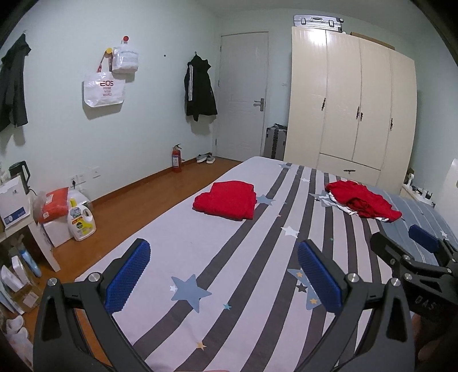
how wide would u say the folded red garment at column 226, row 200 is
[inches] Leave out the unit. 9.2
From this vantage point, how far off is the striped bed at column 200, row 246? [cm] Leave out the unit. 52.4
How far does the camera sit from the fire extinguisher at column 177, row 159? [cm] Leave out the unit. 224.8
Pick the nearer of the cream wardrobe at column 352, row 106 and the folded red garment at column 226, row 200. folded red garment
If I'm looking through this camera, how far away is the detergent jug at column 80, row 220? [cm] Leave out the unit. 96.8
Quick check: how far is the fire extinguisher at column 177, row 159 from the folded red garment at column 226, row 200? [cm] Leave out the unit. 170.4
